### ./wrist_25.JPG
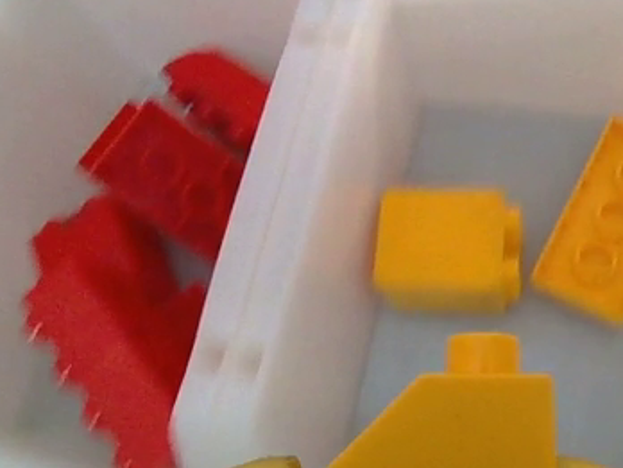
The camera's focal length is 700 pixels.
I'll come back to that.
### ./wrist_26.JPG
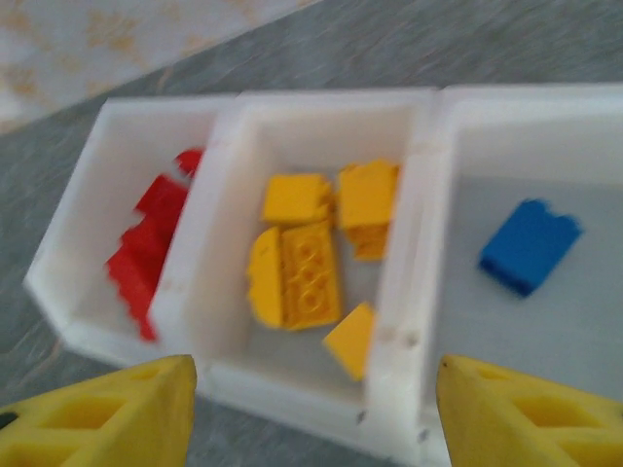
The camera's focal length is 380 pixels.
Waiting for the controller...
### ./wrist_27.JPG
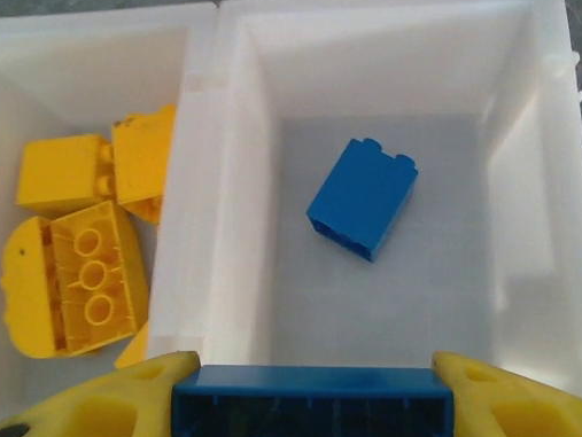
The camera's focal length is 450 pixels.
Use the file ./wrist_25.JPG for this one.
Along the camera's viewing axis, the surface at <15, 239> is 25 centimeters out.
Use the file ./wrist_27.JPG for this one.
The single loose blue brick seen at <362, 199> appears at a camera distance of 18 centimeters.
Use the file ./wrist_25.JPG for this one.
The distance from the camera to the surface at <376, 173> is 22 centimeters.
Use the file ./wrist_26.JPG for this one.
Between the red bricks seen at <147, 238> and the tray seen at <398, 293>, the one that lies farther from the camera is the red bricks.
